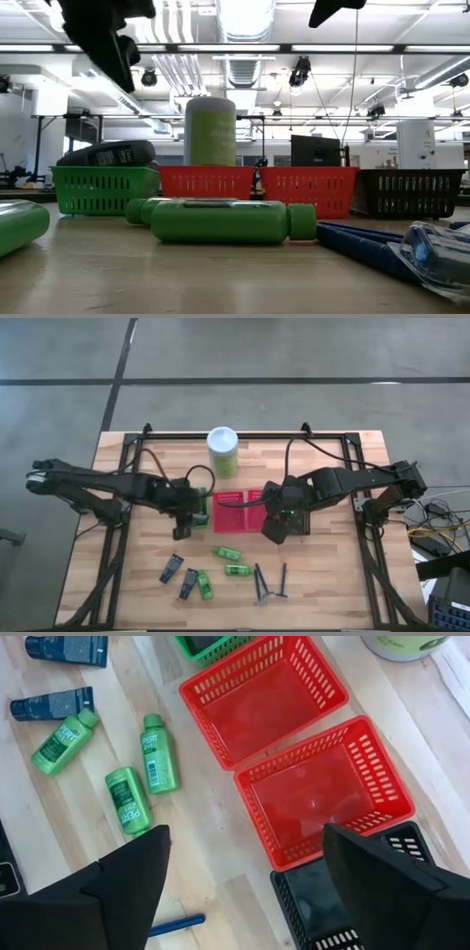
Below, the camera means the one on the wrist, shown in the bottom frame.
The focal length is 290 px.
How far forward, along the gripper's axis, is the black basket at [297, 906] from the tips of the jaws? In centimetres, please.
16.8 centimetres
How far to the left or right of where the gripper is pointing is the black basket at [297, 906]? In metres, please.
0.073 metres to the right
